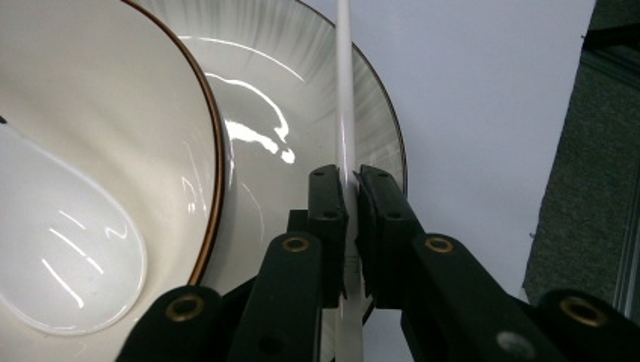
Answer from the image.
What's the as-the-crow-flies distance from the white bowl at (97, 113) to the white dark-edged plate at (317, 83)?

8.5 centimeters

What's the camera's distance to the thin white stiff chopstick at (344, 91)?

10.7 centimeters

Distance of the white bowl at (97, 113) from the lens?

11.9 centimeters

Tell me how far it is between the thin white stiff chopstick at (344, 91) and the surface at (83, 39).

8.1 centimeters

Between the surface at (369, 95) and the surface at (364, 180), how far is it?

4.9 centimeters

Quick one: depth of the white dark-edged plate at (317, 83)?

14.2 centimeters

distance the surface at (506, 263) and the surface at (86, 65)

17.8 centimeters

